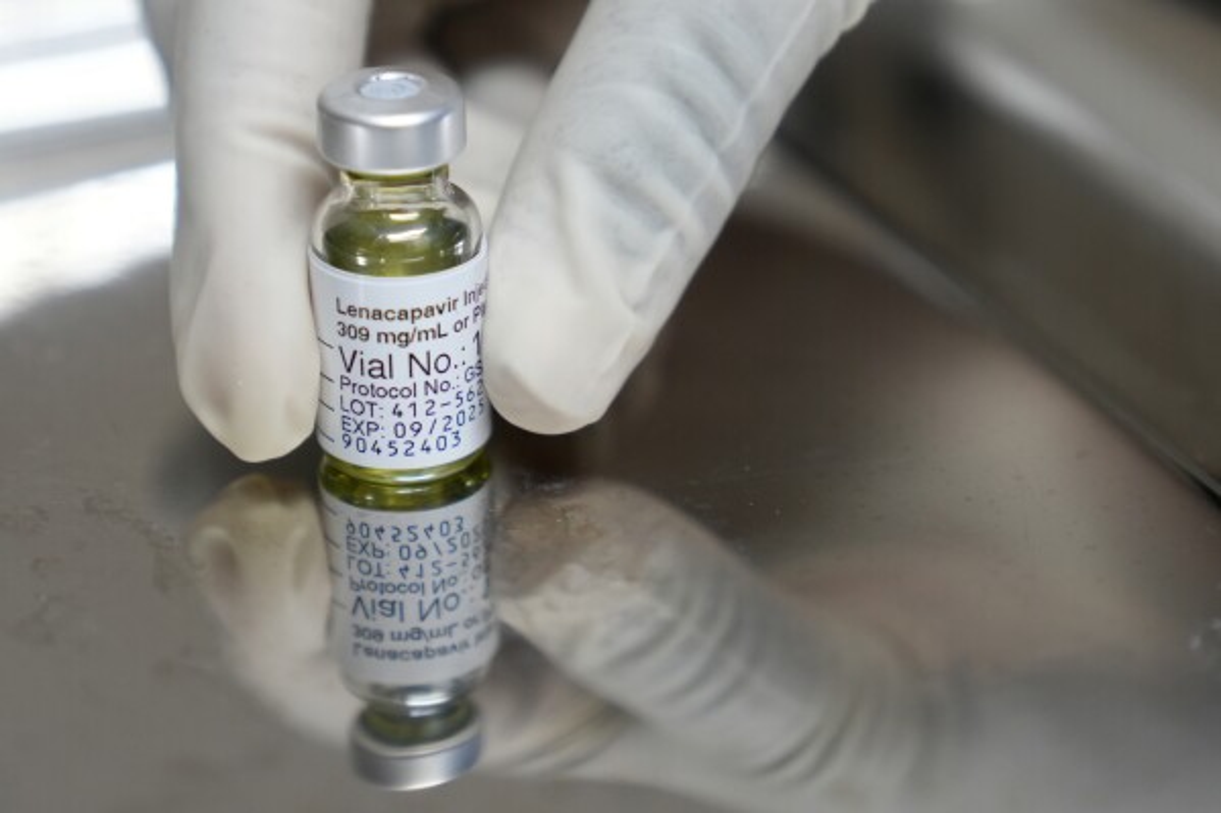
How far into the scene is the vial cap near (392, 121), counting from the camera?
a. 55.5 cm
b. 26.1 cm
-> b.
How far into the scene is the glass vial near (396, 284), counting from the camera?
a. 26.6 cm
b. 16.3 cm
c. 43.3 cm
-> a.
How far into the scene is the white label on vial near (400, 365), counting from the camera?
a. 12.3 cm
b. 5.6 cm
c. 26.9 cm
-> c.
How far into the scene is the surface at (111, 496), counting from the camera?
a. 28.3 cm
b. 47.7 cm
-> a.
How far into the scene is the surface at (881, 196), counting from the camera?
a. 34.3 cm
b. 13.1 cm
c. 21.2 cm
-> a.
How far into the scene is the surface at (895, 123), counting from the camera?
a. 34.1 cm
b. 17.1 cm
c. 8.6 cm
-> a.
